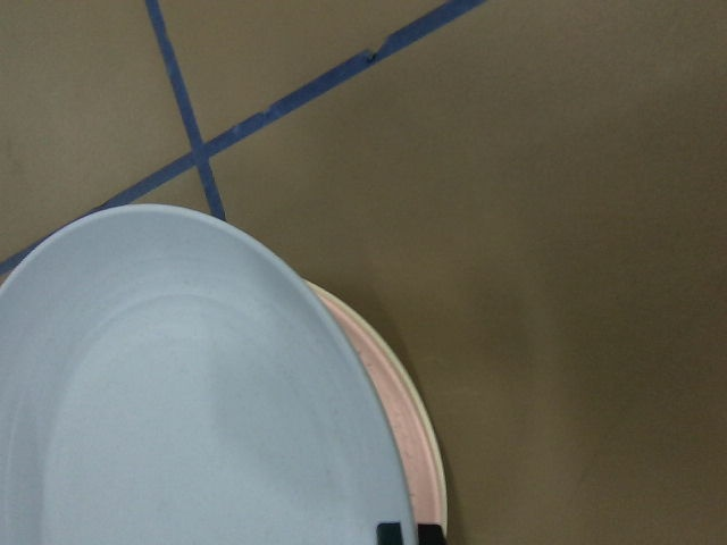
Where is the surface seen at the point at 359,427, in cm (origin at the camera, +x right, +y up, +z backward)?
(-0.2, -5.1, -17.0)

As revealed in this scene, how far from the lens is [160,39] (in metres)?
0.339

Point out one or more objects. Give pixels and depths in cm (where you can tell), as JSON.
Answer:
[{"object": "blue plate", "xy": [172, 397], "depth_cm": 20.0}, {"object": "pink plate", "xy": [392, 409]}, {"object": "cream-white plate", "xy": [432, 460], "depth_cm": 25.3}]

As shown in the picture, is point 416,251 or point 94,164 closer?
point 416,251

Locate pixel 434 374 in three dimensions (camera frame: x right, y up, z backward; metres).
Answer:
(0.036, -0.053, -0.271)

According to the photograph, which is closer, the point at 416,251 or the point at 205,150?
the point at 416,251

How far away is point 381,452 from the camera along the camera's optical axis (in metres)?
0.165

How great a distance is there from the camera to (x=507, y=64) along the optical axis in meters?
0.251

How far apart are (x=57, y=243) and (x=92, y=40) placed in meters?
0.240

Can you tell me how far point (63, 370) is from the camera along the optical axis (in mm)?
216

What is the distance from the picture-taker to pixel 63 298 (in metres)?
0.207

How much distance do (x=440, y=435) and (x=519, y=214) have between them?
0.391 ft

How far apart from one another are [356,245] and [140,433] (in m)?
0.140

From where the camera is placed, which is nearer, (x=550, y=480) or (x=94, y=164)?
(x=550, y=480)

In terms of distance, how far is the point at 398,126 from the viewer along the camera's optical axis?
27.5 centimetres

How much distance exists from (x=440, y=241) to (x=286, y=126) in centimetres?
11.3

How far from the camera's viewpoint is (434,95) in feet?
0.873

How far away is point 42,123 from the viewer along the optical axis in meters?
0.390
